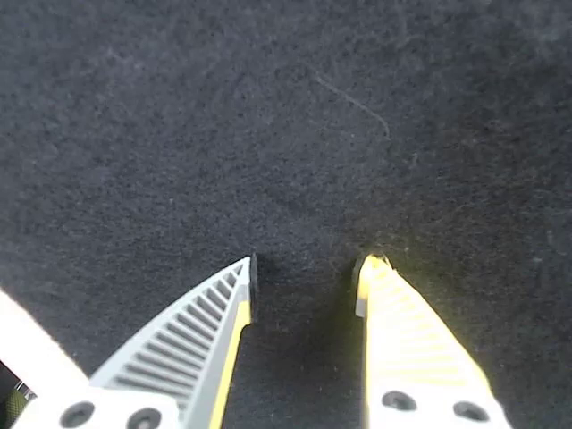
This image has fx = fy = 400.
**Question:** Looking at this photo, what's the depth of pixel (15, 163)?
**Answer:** Roughly 0.15 m

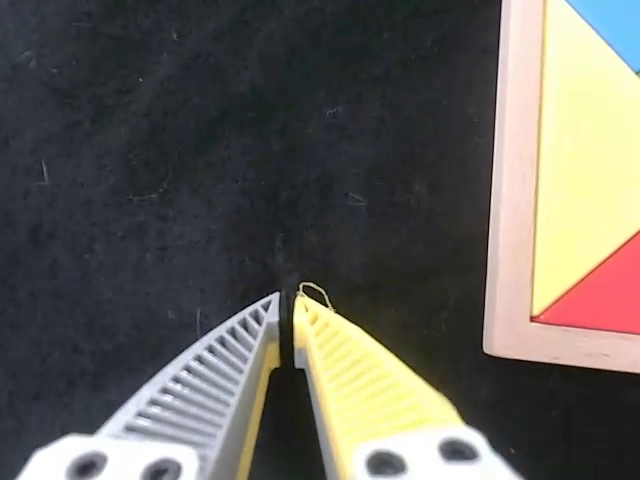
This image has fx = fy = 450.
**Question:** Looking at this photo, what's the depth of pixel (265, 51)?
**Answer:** Roughly 0.16 m

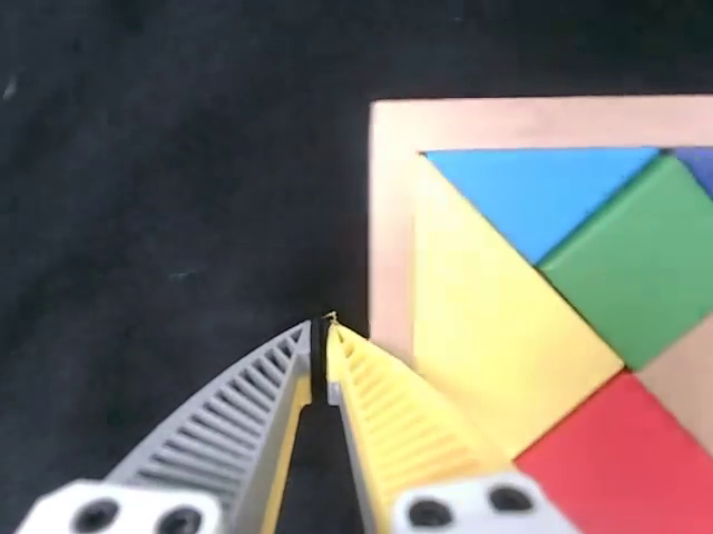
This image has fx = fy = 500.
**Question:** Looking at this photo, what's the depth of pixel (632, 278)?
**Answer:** Roughly 0.13 m

